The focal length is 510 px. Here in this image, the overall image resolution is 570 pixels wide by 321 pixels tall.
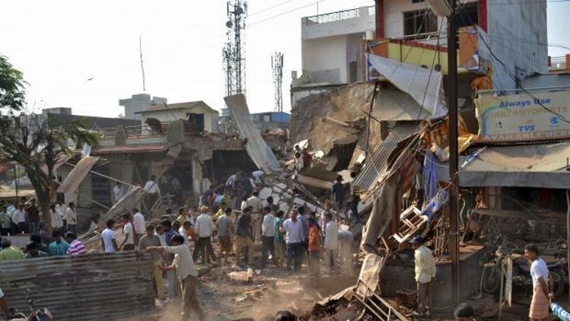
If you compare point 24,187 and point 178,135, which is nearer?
point 178,135

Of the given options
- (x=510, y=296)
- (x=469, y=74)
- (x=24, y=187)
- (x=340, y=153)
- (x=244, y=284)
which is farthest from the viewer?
(x=24, y=187)

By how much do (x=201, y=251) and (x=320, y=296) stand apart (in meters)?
4.57

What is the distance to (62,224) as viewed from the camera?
1817 centimetres

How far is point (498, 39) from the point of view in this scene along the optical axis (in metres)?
19.5

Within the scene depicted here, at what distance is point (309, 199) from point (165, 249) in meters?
11.0

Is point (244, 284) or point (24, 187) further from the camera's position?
point (24, 187)

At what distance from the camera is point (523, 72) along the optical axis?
22078mm

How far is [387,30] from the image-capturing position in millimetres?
21812

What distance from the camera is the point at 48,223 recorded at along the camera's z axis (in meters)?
18.3

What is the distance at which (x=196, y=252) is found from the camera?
14.2 metres

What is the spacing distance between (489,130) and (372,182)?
15.2 feet

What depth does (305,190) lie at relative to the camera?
65.1 feet

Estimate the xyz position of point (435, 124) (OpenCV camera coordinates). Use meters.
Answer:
(3.87, -0.93, 13.21)

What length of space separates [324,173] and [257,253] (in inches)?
244

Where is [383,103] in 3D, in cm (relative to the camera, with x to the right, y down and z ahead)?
(343, -197, 1795)

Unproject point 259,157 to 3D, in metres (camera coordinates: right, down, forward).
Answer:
(-1.19, -0.12, 24.02)

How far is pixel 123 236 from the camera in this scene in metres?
13.3

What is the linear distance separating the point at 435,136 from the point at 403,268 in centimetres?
467

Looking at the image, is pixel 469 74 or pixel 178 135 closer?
pixel 469 74

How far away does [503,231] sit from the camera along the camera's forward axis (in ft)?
40.4

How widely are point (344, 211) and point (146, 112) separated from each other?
72.6ft

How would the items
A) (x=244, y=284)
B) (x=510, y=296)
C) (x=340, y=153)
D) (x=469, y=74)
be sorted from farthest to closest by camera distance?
(x=340, y=153) > (x=469, y=74) > (x=244, y=284) > (x=510, y=296)
